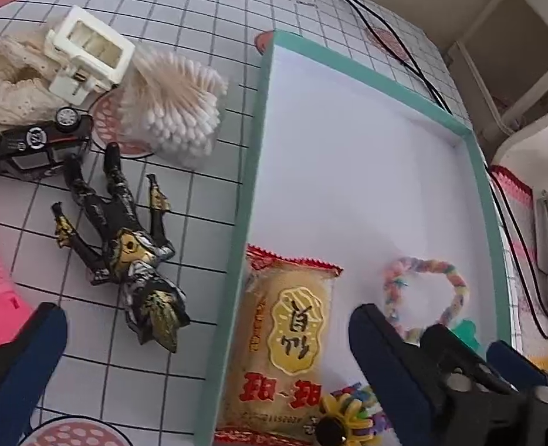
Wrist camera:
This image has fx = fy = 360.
Question: Which is nearer to the camera, would you say: the spot at pixel (473, 57) or the spot at pixel (281, 300)?
Answer: the spot at pixel (281, 300)

Question: Which is nearer to the camera, would you say: the spot at pixel (453, 97) or the spot at pixel (341, 176)?
Answer: the spot at pixel (341, 176)

Question: Which is nearer to the camera, would you say: the spot at pixel (183, 431) or the spot at pixel (396, 157)?
Answer: the spot at pixel (183, 431)

